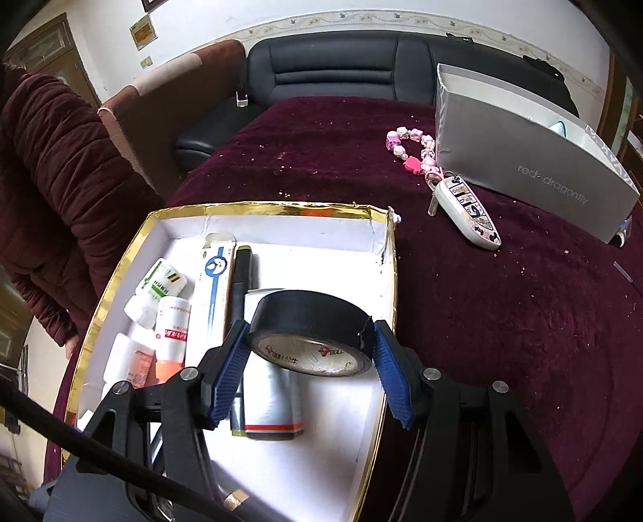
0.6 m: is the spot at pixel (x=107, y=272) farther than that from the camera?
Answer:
no
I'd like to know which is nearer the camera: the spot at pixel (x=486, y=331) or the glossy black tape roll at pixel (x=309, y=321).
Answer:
the glossy black tape roll at pixel (x=309, y=321)
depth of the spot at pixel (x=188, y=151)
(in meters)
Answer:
approximately 0.960 m
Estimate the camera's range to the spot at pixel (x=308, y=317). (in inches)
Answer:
approximately 3.7 in
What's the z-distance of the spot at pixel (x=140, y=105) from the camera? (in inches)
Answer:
approximately 28.1 in
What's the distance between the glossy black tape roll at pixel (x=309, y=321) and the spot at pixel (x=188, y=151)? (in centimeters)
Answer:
approximately 116.4 cm
